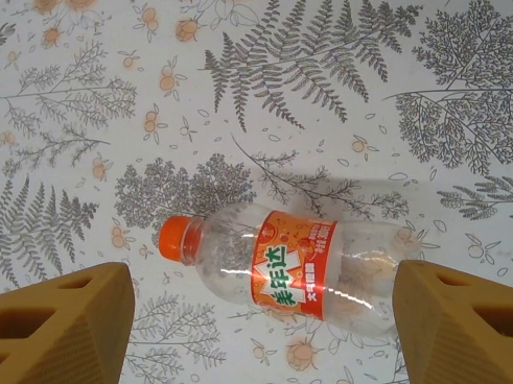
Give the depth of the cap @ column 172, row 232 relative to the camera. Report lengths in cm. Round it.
27 centimetres
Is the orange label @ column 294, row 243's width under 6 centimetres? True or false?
True
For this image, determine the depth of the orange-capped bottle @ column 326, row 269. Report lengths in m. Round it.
0.22 metres
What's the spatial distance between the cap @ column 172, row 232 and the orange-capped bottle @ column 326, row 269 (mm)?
104 millimetres
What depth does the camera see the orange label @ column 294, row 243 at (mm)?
228 millimetres
